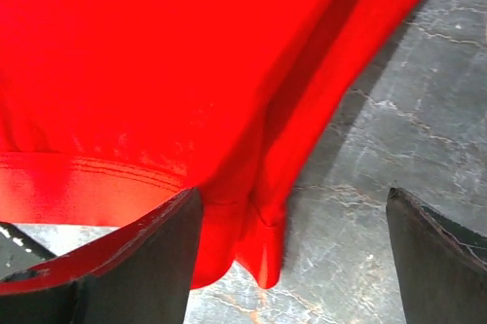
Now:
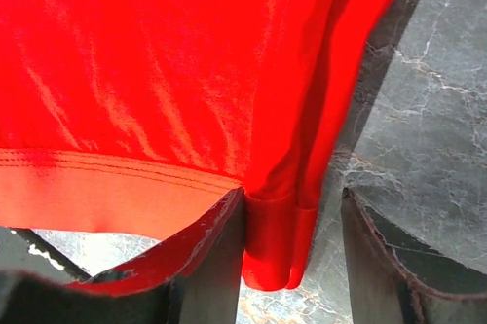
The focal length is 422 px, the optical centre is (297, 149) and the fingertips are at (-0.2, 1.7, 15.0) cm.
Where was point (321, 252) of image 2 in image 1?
[324, 271]
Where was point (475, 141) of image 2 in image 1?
[456, 182]
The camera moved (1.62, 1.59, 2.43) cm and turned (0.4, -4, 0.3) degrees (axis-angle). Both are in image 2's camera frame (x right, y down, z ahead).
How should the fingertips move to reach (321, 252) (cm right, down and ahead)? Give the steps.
Same point in image 1: (324, 271)
Lens distortion: small
Without the rotation = (324, 271) rotated by (-0.4, 4, -0.3) degrees = (355, 275)
Parallax in x = 355 - 321 = 34 px
Pixels from centre = 355 - 297 = 58 px
Depth = (focal length × move right - pixels from centre × move ahead) / parallax = (422 × 1.62 - 58 × 2.43) / 34 = (683.64 - 140.94) / 34 = 542.7 / 34 = 16.0 cm
Right of the camera = (x - centre x) × depth / focal length = (321 - 297) × 16.0 / 422 = 0.9 cm
Down from the camera = (y - centre y) × depth / focal length = (252 - 149) × 16.0 / 422 = 3.9 cm
From the fingertips = (right, down, depth) - fingertips = (0.9, 3.9, 16.0) - (-0.2, 1.7, 15.0) = (1.1, 2.2, 1.0) cm
Between the fingers? no
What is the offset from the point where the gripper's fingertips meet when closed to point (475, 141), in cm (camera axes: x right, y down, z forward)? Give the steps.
Same point in image 1: (456, 182)
Lens distortion: small
Without the rotation = (456, 182) rotated by (-0.4, 4, -0.3) degrees = (491, 185)
Parallax in y = 185 - 141 = 44 px
Pixels from centre = 185 - 149 = 36 px
Depth = (focal length × move down - pixels from centre × move ahead) / parallax = (422 × 1.59 - 36 × 2.43) / 44 = (670.98 - 87.48) / 44 = 583.5 / 44 = 13.3 cm
Right of the camera = (x - centre x) × depth / focal length = (475 - 297) × 13.3 / 422 = 5.6 cm
Down from the camera = (y - centre y) × depth / focal length = (141 - 149) × 13.3 / 422 = -0.3 cm
From the fingertips = (right, down, depth) - fingertips = (5.6, -0.3, 13.3) - (-0.2, 1.7, 15.0) = (5.8, -2.0, -1.7) cm
Between the fingers? no
